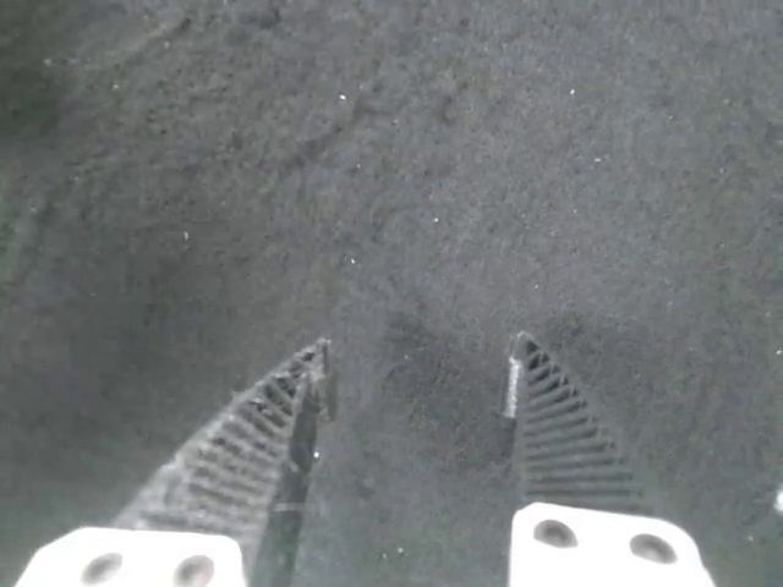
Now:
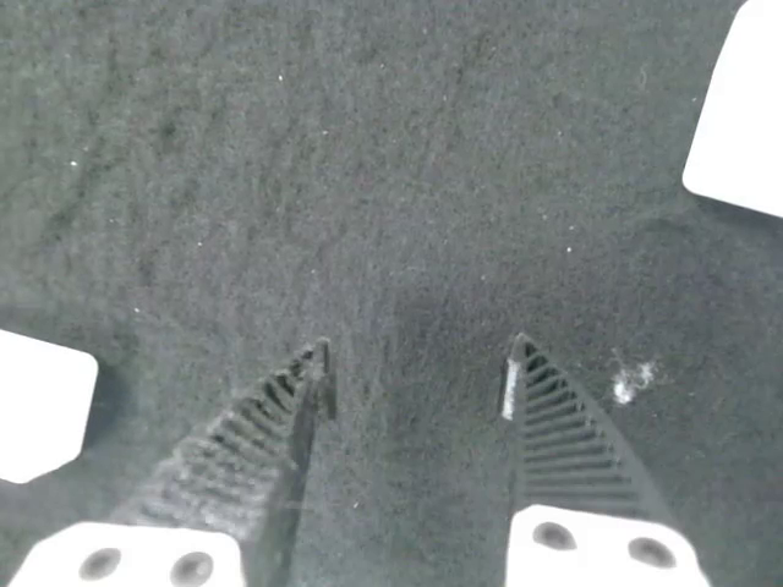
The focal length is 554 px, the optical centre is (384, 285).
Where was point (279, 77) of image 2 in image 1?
[572, 92]
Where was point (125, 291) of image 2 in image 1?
[345, 238]
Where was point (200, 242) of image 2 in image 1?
[435, 219]
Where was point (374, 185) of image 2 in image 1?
[624, 229]
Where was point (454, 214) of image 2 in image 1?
[689, 285]
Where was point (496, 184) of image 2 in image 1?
[738, 271]
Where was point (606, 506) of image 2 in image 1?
on the gripper
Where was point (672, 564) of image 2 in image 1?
on the gripper
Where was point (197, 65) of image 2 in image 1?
[498, 49]
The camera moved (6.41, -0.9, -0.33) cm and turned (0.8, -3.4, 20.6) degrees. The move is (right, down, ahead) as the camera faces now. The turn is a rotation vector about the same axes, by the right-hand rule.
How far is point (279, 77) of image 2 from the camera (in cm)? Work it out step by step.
Match in image 1: (572, 92)
Lens distortion: small
Without the rotation = (572, 92) rotated by (-0.8, 3.4, -20.6) degrees = (527, 37)
Disparity in x = 527 - 279 = 248 px
Pixels from centre = 527 - 384 = 143 px
Depth = (focal length * move right - pixels from centre * move ahead) / disparity = (554 * 6.41 - 143 * (-0.33)) / 248 = (3551.14 - (-47.19)) / 248 = 3598.33 / 248 = 14.5 cm
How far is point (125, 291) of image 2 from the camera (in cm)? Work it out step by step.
Match in image 1: (345, 238)
Lens distortion: small
Without the rotation = (345, 238) rotated by (-0.8, 3.4, -20.6) degrees = (365, 257)
Disparity in x = 365 - 125 = 240 px
Pixels from centre = 365 - 384 = -19 px
Depth = (focal length * move right - pixels from centre * move ahead) / disparity = (554 * 6.41 - (-19) * (-0.33)) / 240 = (3551.14 - 6.27) / 240 = 3544.87 / 240 = 14.8 cm
